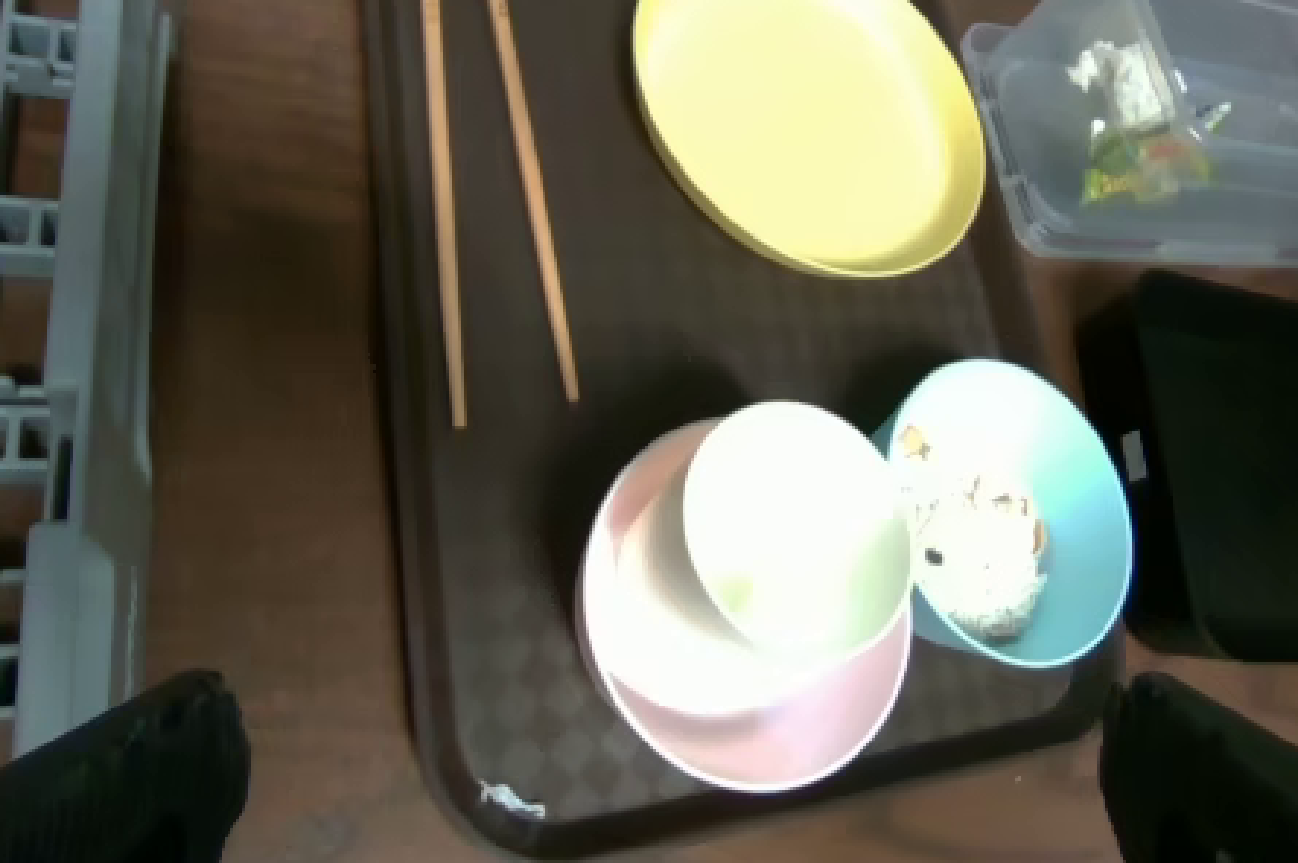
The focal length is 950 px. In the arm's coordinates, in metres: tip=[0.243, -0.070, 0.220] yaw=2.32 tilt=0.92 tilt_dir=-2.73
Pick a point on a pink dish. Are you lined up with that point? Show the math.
Pink dish: pixel (765, 750)
Spot straight below the gripper: (359, 759)
Gap right in the picture ≈ 0.121 m
Gap up in the picture ≈ 0.005 m
Picture right, in the arm's axes = (cos(yaw), sin(yaw)) = (cos(2.32), sin(2.32)) = (-0.681, 0.732)
Picture up, in the arm's axes = (-sin(yaw), cos(yaw)) = (-0.732, -0.681)
Move = gap right × picture right + gap up × picture up = 0.121 × (-0.681, 0.732) + 0.005 × (-0.732, -0.681) = (-0.086, 0.085) m
New position = tip + move = (0.243, -0.070) + (-0.086, 0.085) = (0.157, 0.015) m
Length of the move = √((-0.086)² + 0.085²) = 0.121 m
Lined up (within 0.02 m)? 0.121 ≥ 0.02, so no
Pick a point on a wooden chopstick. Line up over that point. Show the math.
Wooden chopstick: pixel (546, 263)
Spot straight below the gripper: (359, 759)
Gap right in the picture ≈ 0.046 m
Gap up in the picture ≈ 0.180 m
Picture right, in the arm's axes = (cos(yaw), sin(yaw)) = (cos(2.32), sin(2.32)) = (-0.681, 0.732)
Picture up, in the arm's axes = (-sin(yaw), cos(yaw)) = (-0.732, -0.681)
Move = gap right × picture right + gap up × picture up = 0.046 × (-0.681, 0.732) + 0.180 × (-0.732, -0.681) = (-0.163, -0.089) m
New position = tip + move = (0.243, -0.070) + (-0.163, -0.089) = (0.080, -0.159) m
Length of the move = √((-0.163)² + (-0.089)²) = 0.186 m
Already lined up (within 0.02 m)? 0.186 ≥ 0.02, so no
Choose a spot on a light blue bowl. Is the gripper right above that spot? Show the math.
Light blue bowl: pixel (993, 415)
Spot straight below the gripper: (359, 759)
Gap right in the picture ≈ 0.243 m
Gap up in the picture ≈ 0.144 m
Picture right, in the arm's axes = (cos(yaw), sin(yaw)) = (cos(2.32), sin(2.32)) = (-0.681, 0.732)
Picture up, in the arm's axes = (-sin(yaw), cos(yaw)) = (-0.732, -0.681)
Move = gap right × picture right + gap up × picture up = 0.243 × (-0.681, 0.732) + 0.144 × (-0.732, -0.681) = (-0.271, 0.080) m
New position = tip + move = (0.243, -0.070) + (-0.271, 0.080) = (-0.028, 0.010) m
Length of the move = √((-0.271)² + 0.080²) = 0.283 m
Lined up (within 0.02 m)? 0.283 ≥ 0.02, so no
